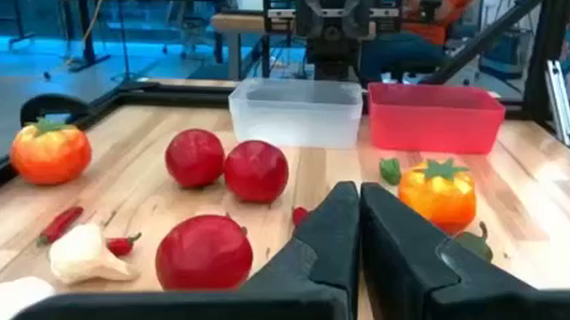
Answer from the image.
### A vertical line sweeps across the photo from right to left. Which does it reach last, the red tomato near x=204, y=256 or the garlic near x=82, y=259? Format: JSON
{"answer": "the garlic"}

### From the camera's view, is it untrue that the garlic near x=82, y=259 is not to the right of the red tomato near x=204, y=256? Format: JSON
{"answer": "no"}

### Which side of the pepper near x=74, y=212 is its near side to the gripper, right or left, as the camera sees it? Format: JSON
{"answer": "right"}

